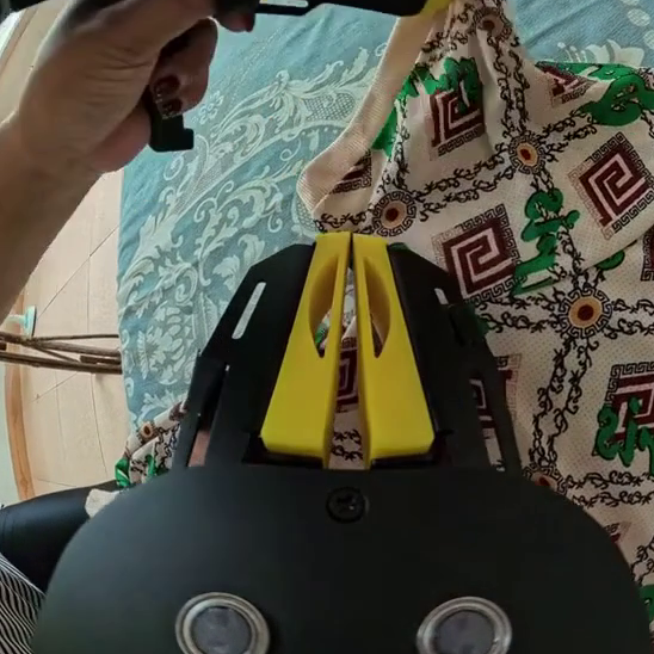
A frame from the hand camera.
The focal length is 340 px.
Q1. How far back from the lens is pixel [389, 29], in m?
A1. About 0.169 meters

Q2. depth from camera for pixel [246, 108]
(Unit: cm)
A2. About 22.8 centimeters

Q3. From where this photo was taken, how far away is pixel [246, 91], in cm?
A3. About 23.1 centimeters

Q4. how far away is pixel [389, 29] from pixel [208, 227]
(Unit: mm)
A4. About 199 millimeters

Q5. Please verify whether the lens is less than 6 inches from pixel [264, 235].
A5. No

